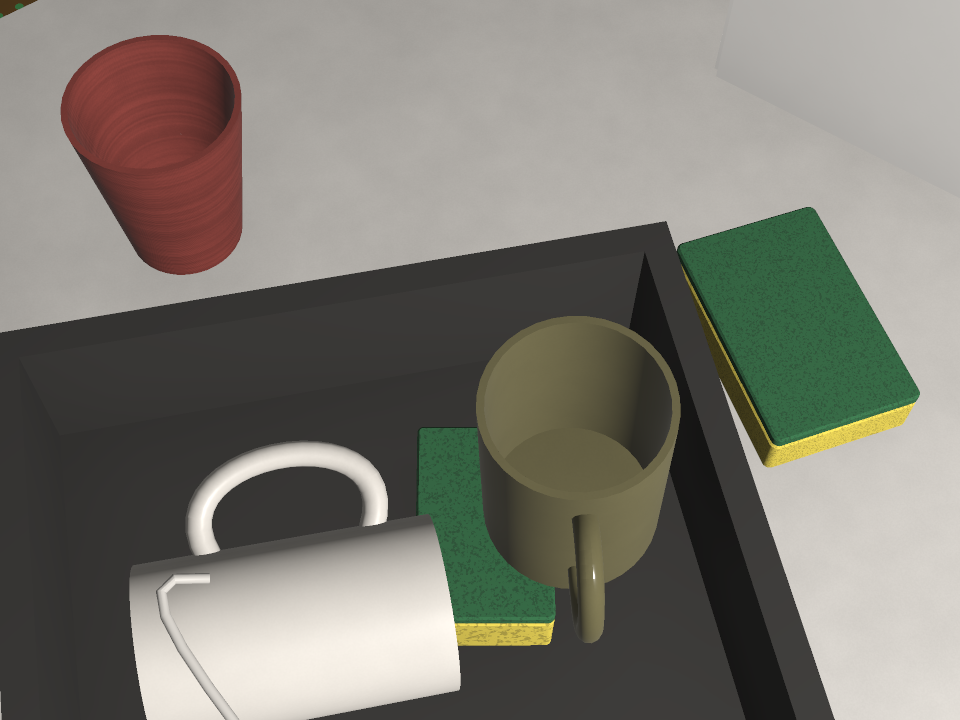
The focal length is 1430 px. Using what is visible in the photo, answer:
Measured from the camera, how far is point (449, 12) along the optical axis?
0.803 meters

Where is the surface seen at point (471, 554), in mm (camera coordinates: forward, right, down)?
(601, -4, 81)

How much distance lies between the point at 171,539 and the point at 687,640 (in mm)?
232

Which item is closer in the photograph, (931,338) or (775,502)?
(775,502)

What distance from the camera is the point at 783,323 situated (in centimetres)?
66.9

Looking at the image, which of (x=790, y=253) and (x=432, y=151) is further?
(x=432, y=151)

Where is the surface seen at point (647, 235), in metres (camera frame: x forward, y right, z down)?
(0.638, 0.074, -0.055)

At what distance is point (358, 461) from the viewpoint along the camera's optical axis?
1.808 feet

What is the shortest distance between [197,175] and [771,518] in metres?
0.301

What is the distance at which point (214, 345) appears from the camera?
626 mm

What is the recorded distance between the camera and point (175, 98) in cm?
69.0

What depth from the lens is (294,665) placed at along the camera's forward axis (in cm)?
51.4

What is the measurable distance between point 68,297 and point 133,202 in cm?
8.4

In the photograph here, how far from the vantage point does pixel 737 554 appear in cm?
57.0

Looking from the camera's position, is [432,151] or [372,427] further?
[432,151]

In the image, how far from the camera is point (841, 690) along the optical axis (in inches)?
24.09

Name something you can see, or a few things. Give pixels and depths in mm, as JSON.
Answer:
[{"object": "cup", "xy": [161, 126], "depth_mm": 703}, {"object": "mug", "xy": [298, 607], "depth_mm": 516}]

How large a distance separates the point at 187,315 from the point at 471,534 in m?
0.153
